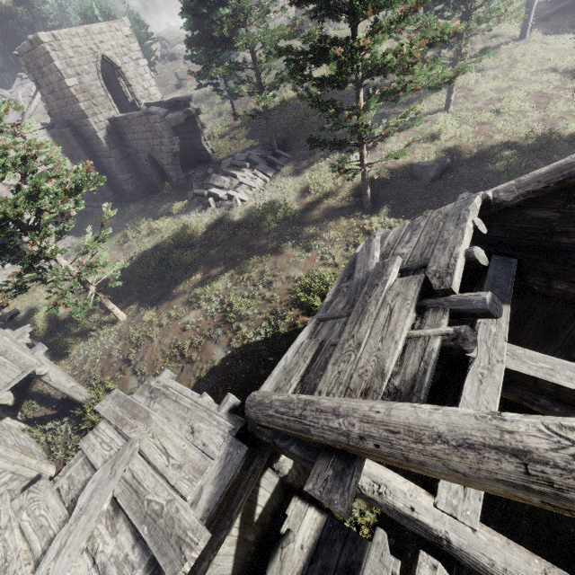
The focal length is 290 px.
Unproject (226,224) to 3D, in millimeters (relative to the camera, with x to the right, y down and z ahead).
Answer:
(-3218, -3361, 15258)

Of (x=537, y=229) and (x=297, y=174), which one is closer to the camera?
(x=537, y=229)

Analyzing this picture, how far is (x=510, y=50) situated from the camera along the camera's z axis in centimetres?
2031

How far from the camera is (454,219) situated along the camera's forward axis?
183 inches

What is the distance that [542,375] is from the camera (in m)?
3.59

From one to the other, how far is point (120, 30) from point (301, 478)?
88.4 feet

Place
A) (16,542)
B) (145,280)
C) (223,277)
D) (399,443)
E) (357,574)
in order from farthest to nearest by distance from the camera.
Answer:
(145,280) → (223,277) → (357,574) → (16,542) → (399,443)

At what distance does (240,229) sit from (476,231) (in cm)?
1168

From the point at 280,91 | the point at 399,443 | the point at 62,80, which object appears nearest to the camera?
the point at 399,443

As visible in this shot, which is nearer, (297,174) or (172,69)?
(297,174)

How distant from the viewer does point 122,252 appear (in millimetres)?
17812

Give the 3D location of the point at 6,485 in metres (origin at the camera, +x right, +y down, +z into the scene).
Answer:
(-8.35, 5.89, 8.55)

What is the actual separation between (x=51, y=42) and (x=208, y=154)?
9889 millimetres

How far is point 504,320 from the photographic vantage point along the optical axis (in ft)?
13.9

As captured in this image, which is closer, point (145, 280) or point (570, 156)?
point (570, 156)

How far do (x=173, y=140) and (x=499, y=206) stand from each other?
1783cm

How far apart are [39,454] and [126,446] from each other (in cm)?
876

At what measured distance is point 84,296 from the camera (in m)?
15.9

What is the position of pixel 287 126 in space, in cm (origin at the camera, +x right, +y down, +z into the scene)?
(-3, -1194, 2128)

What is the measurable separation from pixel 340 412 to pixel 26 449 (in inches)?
476

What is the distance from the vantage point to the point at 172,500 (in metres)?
3.44

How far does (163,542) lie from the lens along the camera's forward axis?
311 centimetres

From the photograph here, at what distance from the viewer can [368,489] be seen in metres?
3.13
